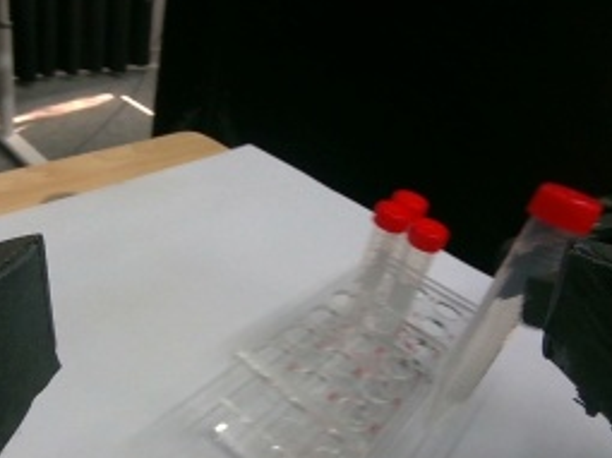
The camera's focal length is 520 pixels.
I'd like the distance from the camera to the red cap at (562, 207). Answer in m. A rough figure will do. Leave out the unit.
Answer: 0.18
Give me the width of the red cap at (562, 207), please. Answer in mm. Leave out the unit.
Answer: 14
